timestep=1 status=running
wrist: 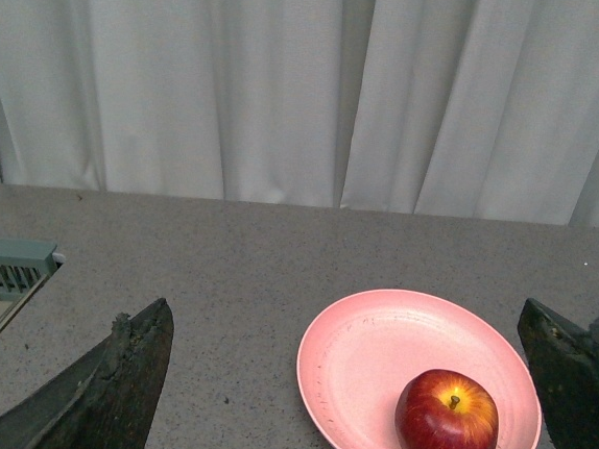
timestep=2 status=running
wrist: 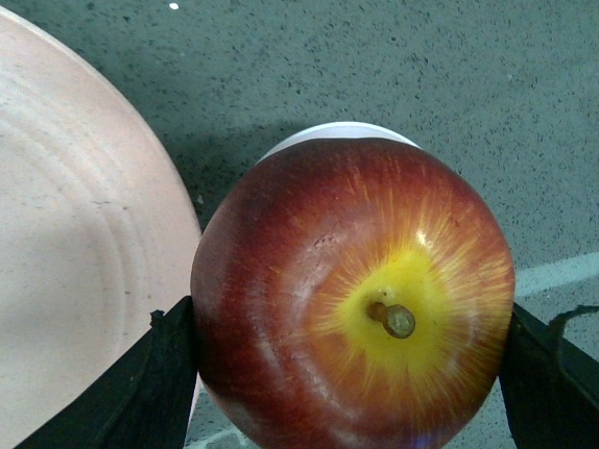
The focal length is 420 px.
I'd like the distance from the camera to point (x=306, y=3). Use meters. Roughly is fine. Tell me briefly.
Its depth is about 0.22 metres.
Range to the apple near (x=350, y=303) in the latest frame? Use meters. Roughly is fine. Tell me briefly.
That's 0.08 metres.
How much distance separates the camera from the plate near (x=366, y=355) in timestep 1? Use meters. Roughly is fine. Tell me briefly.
It's about 0.43 metres away.
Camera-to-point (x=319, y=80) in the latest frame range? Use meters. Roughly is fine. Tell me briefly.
Approximately 0.22 metres.
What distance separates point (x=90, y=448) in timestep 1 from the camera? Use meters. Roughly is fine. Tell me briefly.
That's 0.07 metres.
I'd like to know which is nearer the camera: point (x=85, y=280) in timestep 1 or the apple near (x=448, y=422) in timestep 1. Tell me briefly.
The apple near (x=448, y=422) in timestep 1 is in front.
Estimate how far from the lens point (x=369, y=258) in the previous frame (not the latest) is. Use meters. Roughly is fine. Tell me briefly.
Depth: 0.59 metres.
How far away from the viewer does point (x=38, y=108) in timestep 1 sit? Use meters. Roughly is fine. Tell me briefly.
0.65 metres, roughly.
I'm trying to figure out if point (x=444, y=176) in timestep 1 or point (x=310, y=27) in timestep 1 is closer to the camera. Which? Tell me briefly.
Point (x=310, y=27) in timestep 1 is the nearer one.
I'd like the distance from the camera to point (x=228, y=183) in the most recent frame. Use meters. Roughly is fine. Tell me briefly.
Estimated at 0.19 metres.
